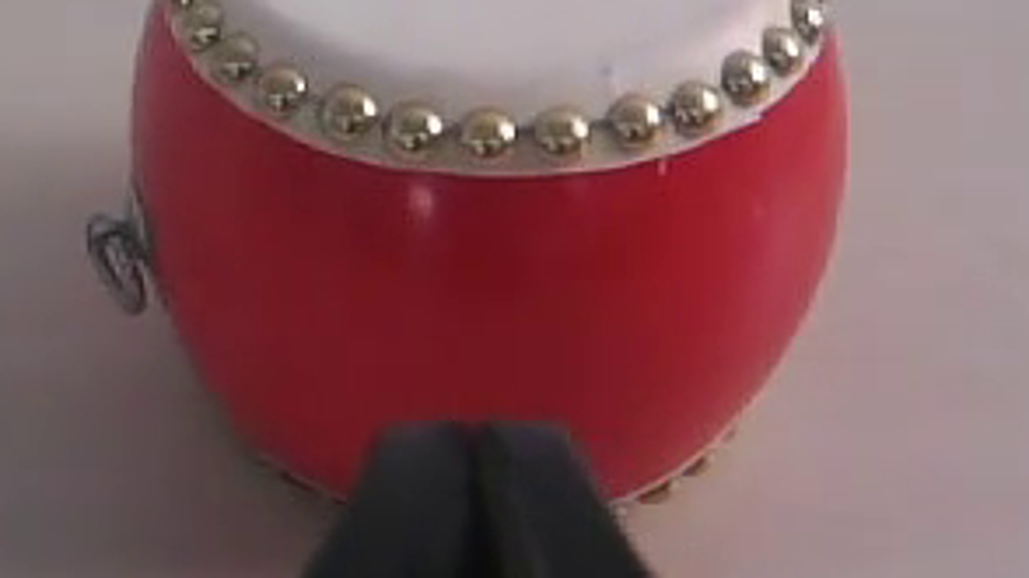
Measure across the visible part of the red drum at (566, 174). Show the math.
Real size ~ 13.1 cm
Edges: (137, 74), (829, 236)
Apparent size = sqrt((829 - 137)**2 + (236 - 74)**2) = 711 px
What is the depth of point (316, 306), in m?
0.29
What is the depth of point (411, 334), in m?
0.29
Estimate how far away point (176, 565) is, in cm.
32.8
